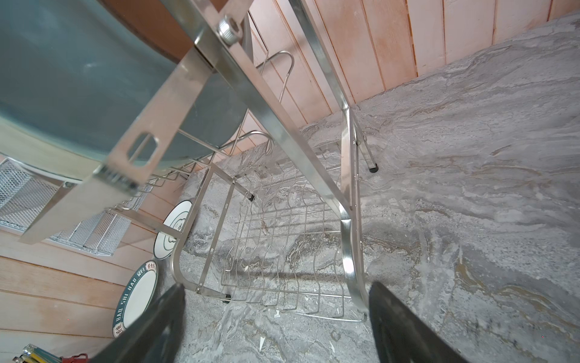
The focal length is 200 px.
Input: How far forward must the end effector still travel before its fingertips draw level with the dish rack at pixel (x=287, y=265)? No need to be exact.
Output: 21 cm
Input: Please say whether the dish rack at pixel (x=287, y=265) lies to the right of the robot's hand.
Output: yep
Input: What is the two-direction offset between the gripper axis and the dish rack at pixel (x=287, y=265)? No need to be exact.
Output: 2 cm to the right / 23 cm down
